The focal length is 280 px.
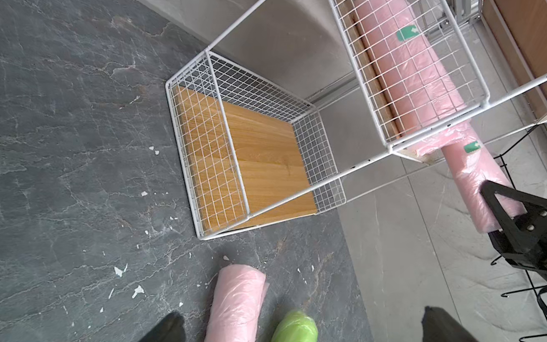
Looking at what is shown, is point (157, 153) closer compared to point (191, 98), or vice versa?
point (157, 153)

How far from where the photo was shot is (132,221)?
11.56 inches

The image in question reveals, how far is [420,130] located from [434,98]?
0.085ft

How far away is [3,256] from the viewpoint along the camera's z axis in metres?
0.217

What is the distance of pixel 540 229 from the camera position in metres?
0.273

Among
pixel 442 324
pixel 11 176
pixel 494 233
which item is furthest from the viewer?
pixel 494 233

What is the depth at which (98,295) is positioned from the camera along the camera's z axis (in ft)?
0.819

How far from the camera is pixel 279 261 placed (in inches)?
17.59

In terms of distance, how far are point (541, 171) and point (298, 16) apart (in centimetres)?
55.8

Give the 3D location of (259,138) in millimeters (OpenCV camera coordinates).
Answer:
(-21, -54, 507)

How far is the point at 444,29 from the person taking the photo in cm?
61.5

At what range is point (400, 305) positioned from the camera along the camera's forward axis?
63.3 centimetres

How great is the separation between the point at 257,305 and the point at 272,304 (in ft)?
0.309

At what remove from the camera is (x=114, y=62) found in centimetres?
34.3

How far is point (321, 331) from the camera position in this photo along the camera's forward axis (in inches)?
18.31

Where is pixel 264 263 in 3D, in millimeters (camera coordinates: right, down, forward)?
(-10, 128, 419)

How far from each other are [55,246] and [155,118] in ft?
0.555

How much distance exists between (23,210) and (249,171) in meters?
0.265

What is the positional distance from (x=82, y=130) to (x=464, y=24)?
0.744m

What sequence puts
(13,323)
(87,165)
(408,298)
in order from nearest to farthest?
(13,323) < (87,165) < (408,298)

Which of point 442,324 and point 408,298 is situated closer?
point 442,324

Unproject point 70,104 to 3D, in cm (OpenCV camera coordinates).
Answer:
(-18.9, -5.9, 28.9)

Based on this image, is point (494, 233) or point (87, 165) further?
point (494, 233)
